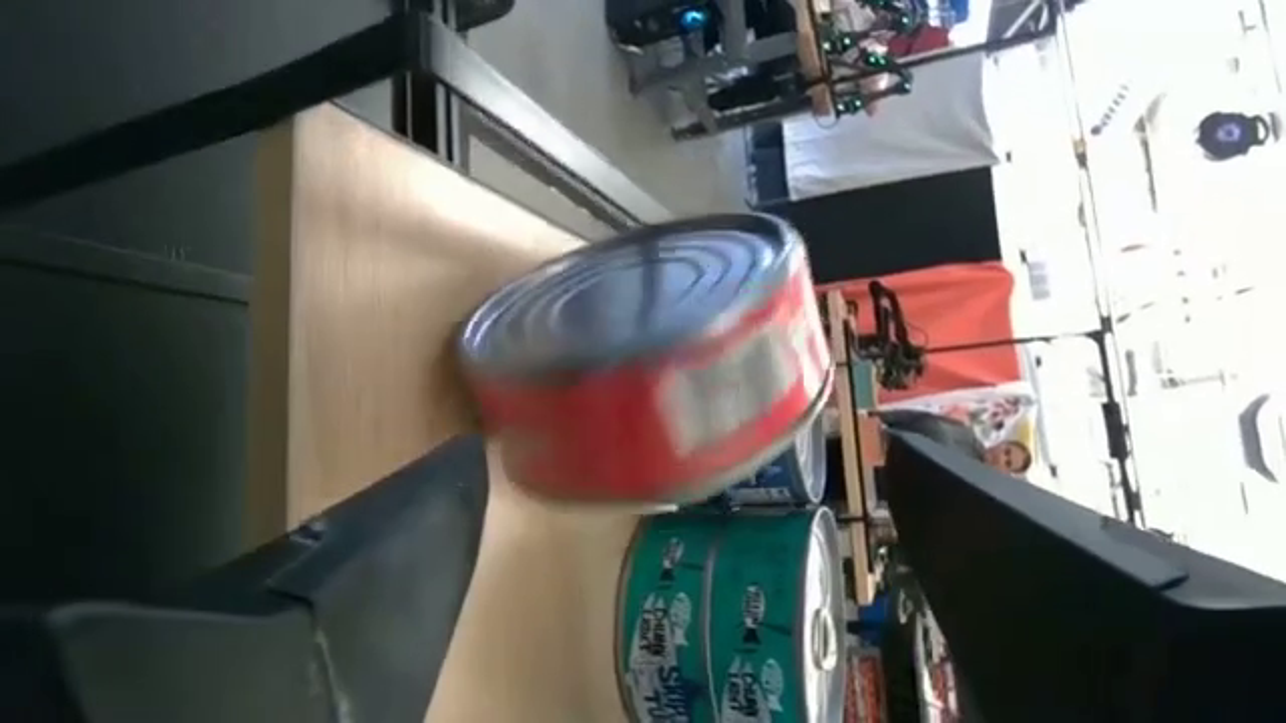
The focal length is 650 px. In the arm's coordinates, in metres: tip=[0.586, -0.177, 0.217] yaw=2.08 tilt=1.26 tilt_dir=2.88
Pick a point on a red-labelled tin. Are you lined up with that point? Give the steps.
Red-labelled tin: pixel (646, 354)
Going straight down, the gripper lands at: (12, 536)
Offset right in the image ≈ 0.005 m
Offset up in the image ≈ 0.026 m
Image right, in the arm's axes = (cos(yaw), sin(yaw)) = (cos(2.08), sin(2.08)) = (-0.487, 0.873)
Image up, in the arm's axes = (-sin(yaw), cos(yaw)) = (-0.873, -0.487)
Move = offset right × image right + offset up × image up = 0.005 × (-0.487, 0.873) + 0.026 × (-0.873, -0.487) = (-0.025, -0.008) m
New position = tip + move = (0.586, -0.177) + (-0.025, -0.008) = (0.561, -0.185) m
Distance to move = √((-0.025)² + (-0.008)²) = 0.026 m
Lined up (within 0.02 m)? 0.026 ≥ 0.02, so no
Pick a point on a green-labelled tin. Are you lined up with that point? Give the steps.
Green-labelled tin: pixel (664, 595)
Going straight down, the gripper lands at: (12, 536)
Offset right in the image ≈ 0.123 m
Offset up in the image ≈ -0.013 m
Image right, in the arm's axes = (cos(yaw), sin(yaw)) = (cos(2.08), sin(2.08)) = (-0.487, 0.873)
Image up, in the arm's axes = (-sin(yaw), cos(yaw)) = (-0.873, -0.487)
Move = offset right × image right + offset up × image up = 0.123 × (-0.487, 0.873) + (-0.013) × (-0.873, -0.487) = (-0.049, 0.114) m
New position = tip + move = (0.586, -0.177) + (-0.049, 0.114) = (0.537, -0.063) m
Distance to move = √((-0.049)² + 0.114²) = 0.124 m
Lined up (within 0.02 m)? 0.124 ≥ 0.02, so no
